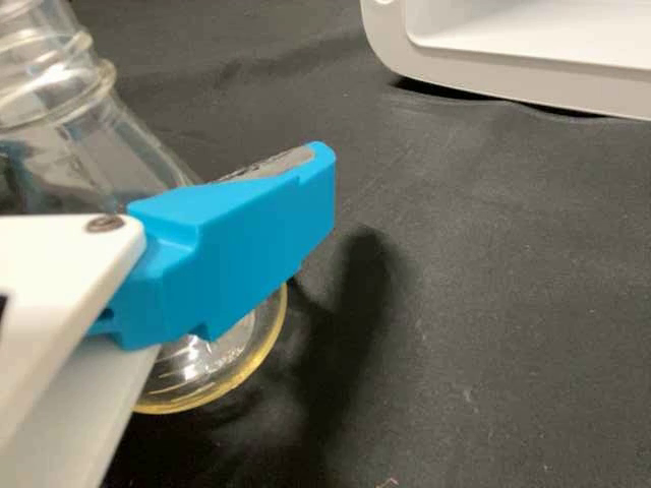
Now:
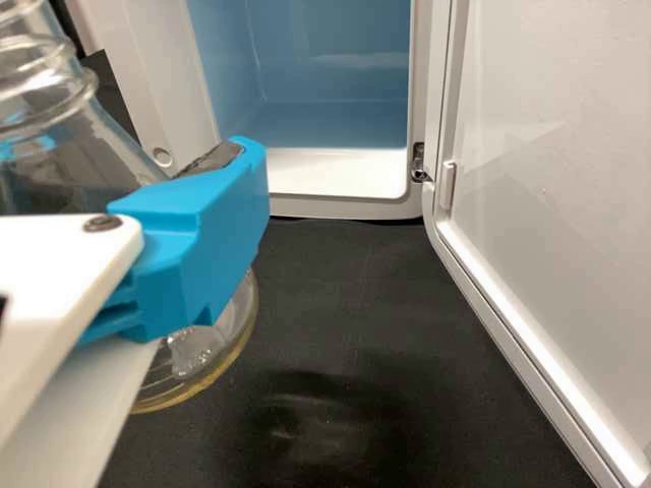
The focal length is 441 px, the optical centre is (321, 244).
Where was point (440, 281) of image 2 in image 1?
out of view
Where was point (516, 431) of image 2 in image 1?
out of view
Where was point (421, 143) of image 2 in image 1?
out of view
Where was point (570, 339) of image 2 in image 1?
out of view
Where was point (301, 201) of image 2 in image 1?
[618, 82]
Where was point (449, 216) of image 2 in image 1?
out of view
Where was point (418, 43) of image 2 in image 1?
out of view
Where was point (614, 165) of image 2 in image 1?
out of view
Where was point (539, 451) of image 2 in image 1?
out of view
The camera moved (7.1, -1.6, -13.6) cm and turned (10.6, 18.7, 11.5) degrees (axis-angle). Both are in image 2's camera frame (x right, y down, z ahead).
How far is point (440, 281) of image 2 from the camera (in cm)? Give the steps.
Match in image 1: out of view, so can't triangulate
Estimated depth ≈ 33.2 cm
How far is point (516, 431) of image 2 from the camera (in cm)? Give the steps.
Match in image 1: out of view, so can't triangulate
Estimated depth ≈ 23.8 cm
